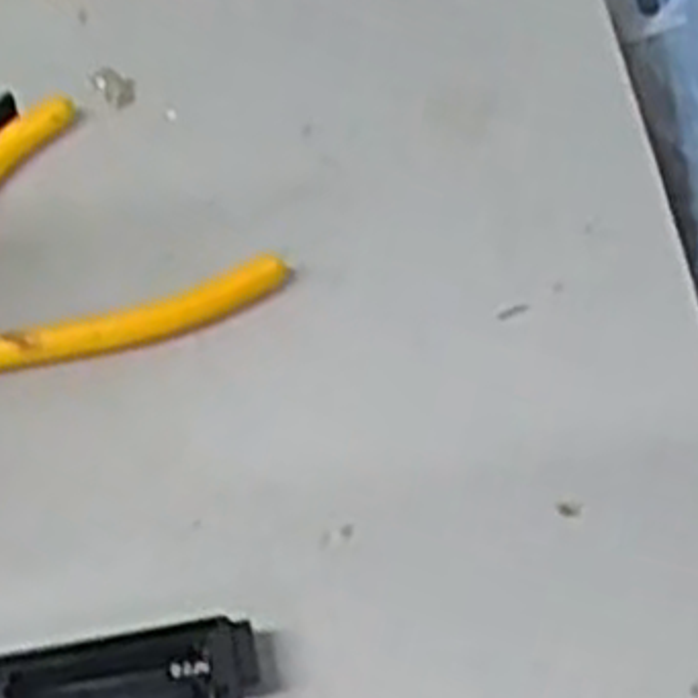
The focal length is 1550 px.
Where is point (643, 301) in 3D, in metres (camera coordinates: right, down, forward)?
(0.087, -0.014, 0.457)

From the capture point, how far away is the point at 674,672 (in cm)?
37.3

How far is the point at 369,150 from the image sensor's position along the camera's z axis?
51.3cm

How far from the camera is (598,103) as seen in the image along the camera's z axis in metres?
0.53

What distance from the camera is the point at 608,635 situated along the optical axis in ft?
1.26

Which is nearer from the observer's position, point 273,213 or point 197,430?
point 197,430

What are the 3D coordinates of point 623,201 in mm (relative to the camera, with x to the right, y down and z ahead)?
(87, -46, 492)

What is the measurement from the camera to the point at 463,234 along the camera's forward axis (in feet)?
1.60

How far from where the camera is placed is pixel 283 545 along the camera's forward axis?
0.41 meters

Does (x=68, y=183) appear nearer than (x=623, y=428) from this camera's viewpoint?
No

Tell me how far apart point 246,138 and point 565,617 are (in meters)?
0.21

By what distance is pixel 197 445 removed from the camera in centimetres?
43.5

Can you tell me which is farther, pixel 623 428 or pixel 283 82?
pixel 283 82

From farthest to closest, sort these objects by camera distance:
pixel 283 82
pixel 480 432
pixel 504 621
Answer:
pixel 283 82, pixel 480 432, pixel 504 621

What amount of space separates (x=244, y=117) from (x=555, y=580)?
21.1cm

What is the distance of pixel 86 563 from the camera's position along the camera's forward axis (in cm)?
41.1

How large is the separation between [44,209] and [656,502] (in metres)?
0.22

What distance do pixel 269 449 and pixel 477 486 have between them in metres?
0.06

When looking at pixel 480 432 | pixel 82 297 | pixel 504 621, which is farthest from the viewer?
pixel 82 297

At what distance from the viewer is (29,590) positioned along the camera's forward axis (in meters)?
0.41

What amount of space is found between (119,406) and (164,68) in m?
0.15

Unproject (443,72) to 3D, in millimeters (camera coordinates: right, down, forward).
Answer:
(32, -94, 536)
